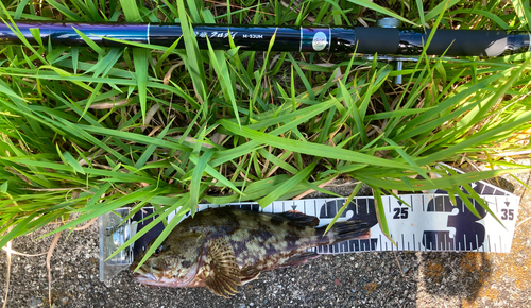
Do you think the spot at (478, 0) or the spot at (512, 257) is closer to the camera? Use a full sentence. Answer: In this photo, of the spot at (478, 0) and the spot at (512, 257), the one closer to the camera is the spot at (478, 0).
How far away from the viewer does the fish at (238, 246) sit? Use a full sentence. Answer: The z-distance from the camera to the fish at (238, 246) is 12.2 inches.
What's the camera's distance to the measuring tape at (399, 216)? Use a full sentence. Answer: Relative to the camera, the measuring tape at (399, 216) sits at a depth of 13.2 inches.
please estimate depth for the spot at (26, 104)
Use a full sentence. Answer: The camera's distance to the spot at (26, 104) comes out to 10.2 inches.
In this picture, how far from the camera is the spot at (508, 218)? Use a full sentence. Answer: Looking through the camera, the spot at (508, 218) is about 13.2 inches away.
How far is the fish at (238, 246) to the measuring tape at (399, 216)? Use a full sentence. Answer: As the crow flies, the fish at (238, 246) to the measuring tape at (399, 216) is 6.2 inches.
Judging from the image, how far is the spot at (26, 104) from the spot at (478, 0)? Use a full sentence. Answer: As the crow flies, the spot at (26, 104) to the spot at (478, 0) is 15.0 inches.
